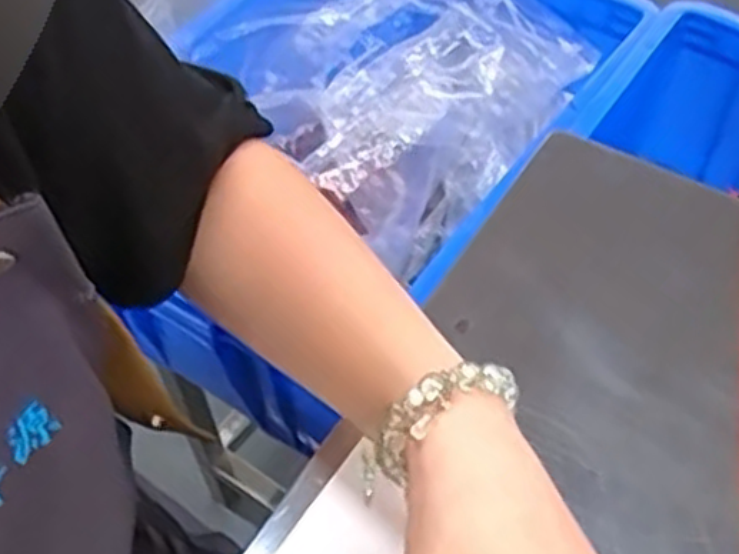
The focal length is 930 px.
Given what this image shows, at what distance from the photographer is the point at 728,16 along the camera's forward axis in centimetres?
85.6

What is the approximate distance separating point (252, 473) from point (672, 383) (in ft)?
2.78

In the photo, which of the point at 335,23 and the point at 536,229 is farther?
the point at 335,23

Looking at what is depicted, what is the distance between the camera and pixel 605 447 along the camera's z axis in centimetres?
40.9

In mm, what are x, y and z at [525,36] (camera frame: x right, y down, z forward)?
(138, -211, 831)

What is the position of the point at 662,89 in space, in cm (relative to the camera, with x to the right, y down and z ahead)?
(29.6, -18.9, 94.1)

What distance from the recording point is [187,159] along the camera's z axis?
354mm

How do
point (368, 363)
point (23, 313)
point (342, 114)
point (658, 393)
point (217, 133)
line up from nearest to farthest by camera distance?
point (23, 313), point (368, 363), point (217, 133), point (658, 393), point (342, 114)

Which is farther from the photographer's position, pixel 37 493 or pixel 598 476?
pixel 598 476

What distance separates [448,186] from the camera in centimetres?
84.7

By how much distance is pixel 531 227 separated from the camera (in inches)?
18.98

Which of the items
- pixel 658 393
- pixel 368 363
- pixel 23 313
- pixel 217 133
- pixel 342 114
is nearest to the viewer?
pixel 23 313

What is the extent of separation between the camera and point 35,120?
0.28 meters

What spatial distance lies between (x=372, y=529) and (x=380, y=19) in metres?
0.59

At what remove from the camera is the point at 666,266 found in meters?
0.47

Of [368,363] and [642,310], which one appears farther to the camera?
[642,310]

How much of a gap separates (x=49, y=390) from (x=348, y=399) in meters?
0.10

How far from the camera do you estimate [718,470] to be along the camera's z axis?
398mm

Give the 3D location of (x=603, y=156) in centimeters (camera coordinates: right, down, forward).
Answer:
(13.1, -6.7, 51.8)

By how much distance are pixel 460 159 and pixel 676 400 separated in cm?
43.5

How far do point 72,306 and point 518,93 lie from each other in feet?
1.78

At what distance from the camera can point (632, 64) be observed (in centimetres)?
87.2
